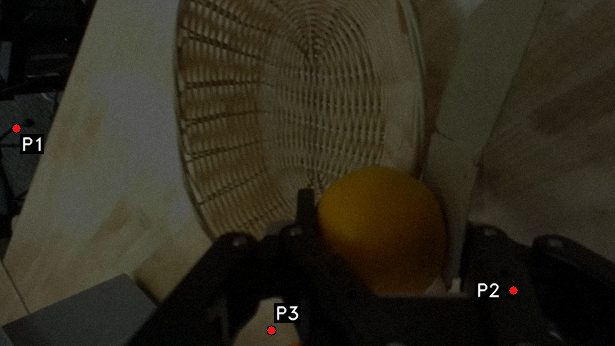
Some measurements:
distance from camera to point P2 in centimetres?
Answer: 8.8 cm
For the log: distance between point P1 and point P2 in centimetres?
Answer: 356.9 cm
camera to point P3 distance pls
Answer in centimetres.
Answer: 34.7 cm
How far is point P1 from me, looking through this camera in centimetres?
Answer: 276.0 cm
